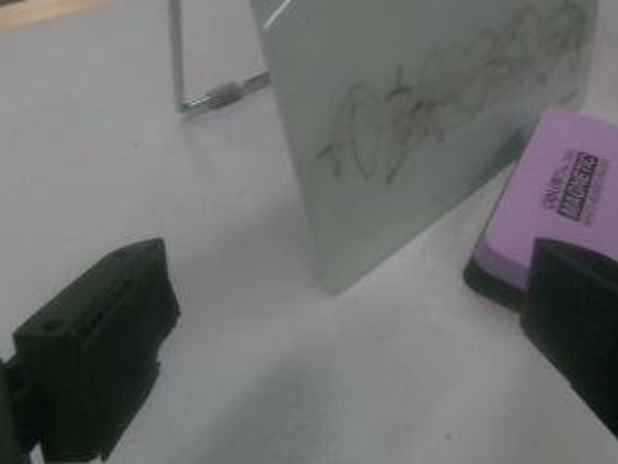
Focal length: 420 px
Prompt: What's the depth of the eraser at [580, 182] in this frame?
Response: 17.8 cm

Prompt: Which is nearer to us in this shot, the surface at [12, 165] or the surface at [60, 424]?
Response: The surface at [60, 424]

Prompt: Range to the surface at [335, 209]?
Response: 15.3 cm

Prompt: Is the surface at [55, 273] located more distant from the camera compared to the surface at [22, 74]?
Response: No

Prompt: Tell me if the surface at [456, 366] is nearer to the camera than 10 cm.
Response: No

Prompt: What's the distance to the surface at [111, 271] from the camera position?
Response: 7.6 cm

